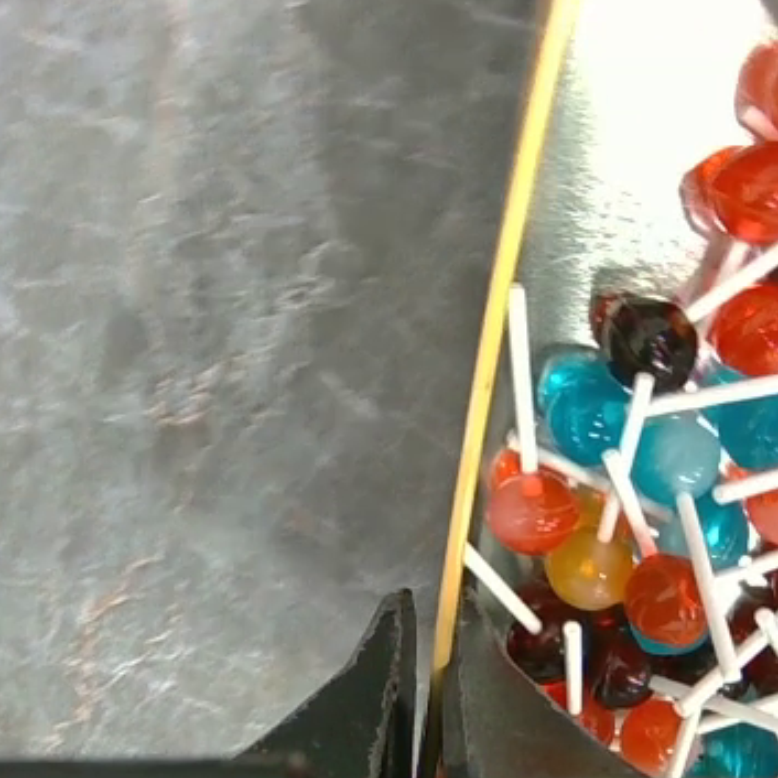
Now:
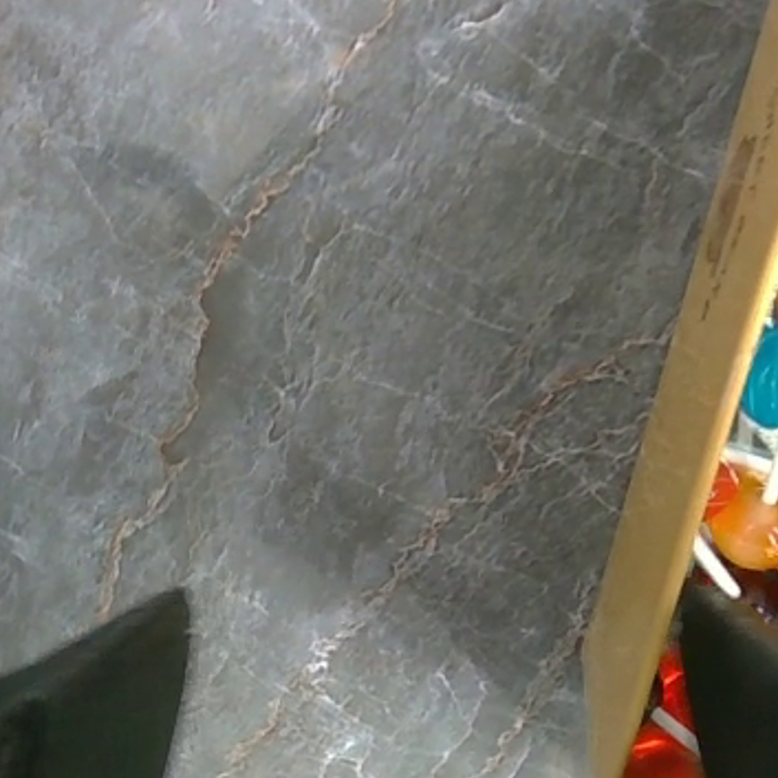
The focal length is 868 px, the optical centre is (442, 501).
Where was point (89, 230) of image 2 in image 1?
out of view
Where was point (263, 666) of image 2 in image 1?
out of view
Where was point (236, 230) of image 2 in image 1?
out of view
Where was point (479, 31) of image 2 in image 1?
out of view
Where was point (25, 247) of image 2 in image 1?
out of view
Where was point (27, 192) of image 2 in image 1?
out of view
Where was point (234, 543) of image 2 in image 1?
out of view
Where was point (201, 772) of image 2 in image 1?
out of view
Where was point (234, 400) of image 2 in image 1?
out of view
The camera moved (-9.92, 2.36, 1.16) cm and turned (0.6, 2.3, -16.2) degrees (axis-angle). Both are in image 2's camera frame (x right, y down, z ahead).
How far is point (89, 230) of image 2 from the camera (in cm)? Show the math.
In image 1: out of view, so can't triangulate
Estimated depth ≈ 15.5 cm
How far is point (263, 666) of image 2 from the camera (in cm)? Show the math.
In image 1: out of view, so can't triangulate
Estimated depth ≈ 18.1 cm
